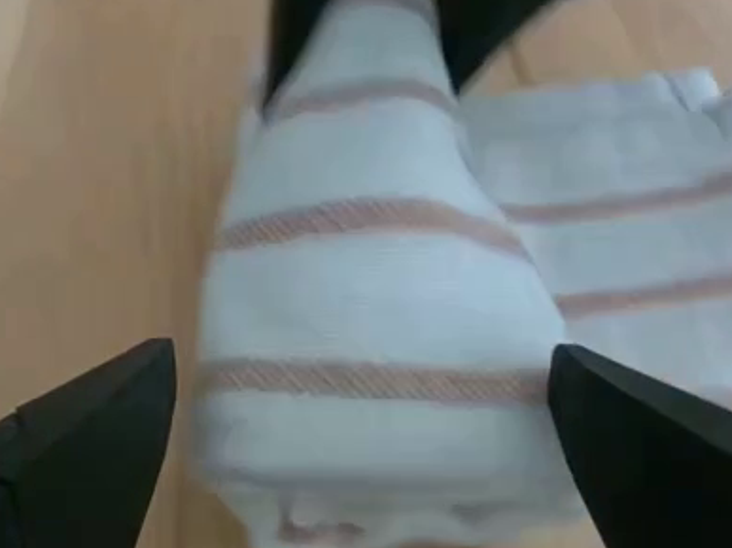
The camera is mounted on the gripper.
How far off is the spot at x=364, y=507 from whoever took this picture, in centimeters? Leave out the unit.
11.3
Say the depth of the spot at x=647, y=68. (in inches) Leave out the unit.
9.3
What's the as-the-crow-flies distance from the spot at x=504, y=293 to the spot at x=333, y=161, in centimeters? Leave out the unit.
4.2
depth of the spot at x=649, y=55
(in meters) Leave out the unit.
0.241
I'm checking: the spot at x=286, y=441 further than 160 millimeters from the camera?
No
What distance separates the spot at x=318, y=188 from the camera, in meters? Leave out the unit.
0.120
